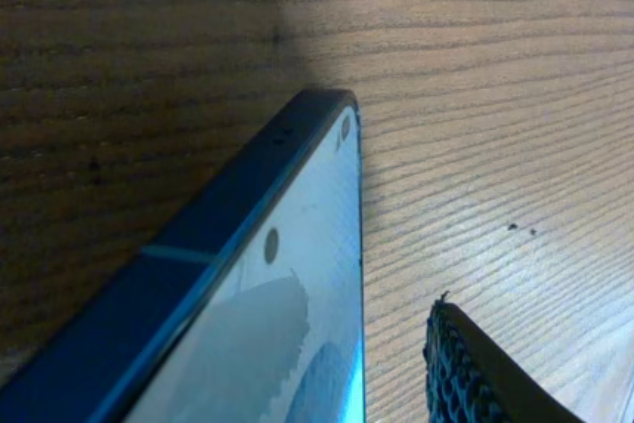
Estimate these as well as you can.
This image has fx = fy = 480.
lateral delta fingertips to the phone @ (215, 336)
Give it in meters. For the phone @ (215, 336): 0.011 meters left.
